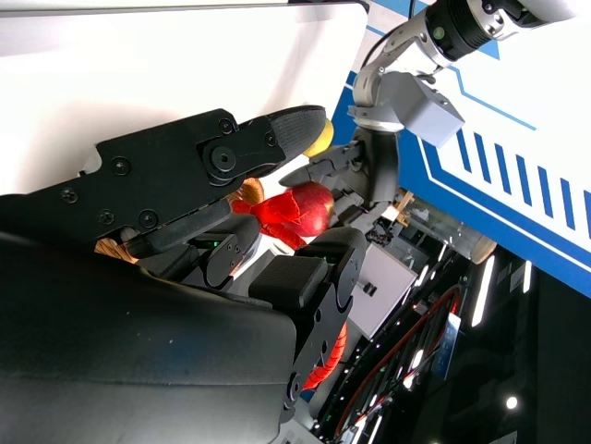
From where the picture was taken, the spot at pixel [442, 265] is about 19.6 feet away.
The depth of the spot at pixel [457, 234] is 5.1 feet.
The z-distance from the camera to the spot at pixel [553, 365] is 10.7 feet.
